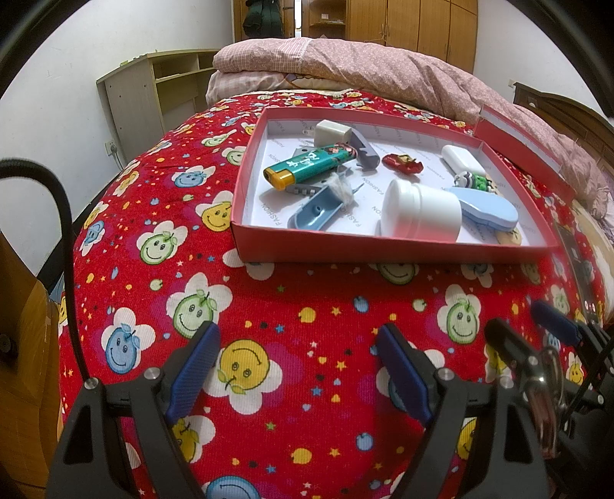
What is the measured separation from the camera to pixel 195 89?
1473 mm

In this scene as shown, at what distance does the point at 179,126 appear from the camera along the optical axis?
334 mm

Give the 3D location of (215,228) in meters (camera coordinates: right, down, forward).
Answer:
(-0.056, -0.023, 0.153)

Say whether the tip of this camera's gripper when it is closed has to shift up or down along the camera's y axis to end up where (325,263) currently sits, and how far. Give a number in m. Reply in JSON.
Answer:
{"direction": "up", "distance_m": 0.034}

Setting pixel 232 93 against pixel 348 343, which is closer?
pixel 348 343

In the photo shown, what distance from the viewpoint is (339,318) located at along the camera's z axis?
0.121m

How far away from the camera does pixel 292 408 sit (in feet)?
0.313

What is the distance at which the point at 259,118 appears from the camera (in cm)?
18.5

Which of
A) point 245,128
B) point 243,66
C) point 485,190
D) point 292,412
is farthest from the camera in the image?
point 243,66

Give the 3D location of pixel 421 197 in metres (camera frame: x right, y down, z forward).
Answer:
(0.069, -0.036, 0.114)

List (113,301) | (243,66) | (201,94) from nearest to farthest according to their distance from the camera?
(113,301) → (243,66) → (201,94)

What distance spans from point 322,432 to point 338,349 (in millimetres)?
43

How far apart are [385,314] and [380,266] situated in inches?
1.19

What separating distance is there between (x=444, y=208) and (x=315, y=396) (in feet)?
0.396

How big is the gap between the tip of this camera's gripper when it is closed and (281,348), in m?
0.022

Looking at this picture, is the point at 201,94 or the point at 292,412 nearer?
the point at 292,412

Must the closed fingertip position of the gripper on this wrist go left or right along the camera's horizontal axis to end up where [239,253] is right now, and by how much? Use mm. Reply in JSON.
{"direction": "left", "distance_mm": 32}

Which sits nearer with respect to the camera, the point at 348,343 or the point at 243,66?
the point at 348,343

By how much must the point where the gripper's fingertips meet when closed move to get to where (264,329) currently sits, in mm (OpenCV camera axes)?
(-17, 0, -12)

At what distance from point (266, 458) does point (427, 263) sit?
0.480 feet

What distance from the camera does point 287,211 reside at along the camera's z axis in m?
0.159

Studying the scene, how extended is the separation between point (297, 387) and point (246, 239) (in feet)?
0.255

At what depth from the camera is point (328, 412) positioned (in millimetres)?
94

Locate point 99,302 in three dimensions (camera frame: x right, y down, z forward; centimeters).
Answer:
(-13.4, 2.7, 11.5)

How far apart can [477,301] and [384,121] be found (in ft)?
0.666

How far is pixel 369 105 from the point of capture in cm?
38.3

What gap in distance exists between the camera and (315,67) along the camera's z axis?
20.55 inches
